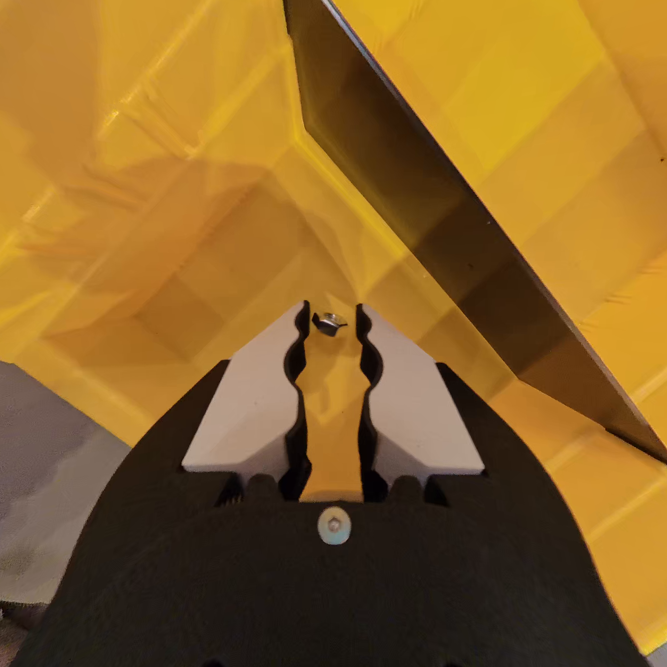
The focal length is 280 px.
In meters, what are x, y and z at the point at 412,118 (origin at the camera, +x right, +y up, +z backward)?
(0.020, 0.054, -0.071)

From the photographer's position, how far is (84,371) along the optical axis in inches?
4.23

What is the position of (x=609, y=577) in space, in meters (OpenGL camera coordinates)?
(0.094, -0.083, -0.096)

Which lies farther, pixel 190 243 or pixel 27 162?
pixel 190 243

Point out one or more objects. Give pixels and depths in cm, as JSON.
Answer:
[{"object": "nut", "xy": [329, 322], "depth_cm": 14.2}, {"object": "yellow bin", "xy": [144, 180], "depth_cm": 8.7}]

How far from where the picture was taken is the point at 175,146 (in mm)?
86

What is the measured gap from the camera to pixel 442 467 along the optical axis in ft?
0.21

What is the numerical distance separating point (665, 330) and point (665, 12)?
13.4 cm

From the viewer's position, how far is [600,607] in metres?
0.04

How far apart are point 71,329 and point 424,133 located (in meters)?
0.15

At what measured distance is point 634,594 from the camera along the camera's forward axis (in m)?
0.09

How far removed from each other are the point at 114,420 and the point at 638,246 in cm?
28.1

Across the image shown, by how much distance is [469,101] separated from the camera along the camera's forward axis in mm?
139

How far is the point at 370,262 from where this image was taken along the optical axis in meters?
0.15

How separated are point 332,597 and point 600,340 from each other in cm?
18.8

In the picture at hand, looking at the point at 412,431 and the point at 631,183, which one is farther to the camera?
the point at 631,183

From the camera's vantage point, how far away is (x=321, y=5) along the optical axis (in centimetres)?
6.4

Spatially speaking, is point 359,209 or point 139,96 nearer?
point 139,96
